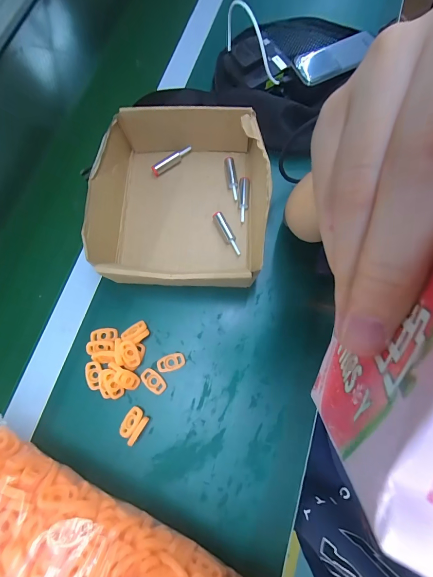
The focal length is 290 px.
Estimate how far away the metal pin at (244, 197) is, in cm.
39.8
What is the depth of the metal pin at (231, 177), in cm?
40.1
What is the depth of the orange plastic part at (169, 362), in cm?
34.4
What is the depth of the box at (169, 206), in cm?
36.3
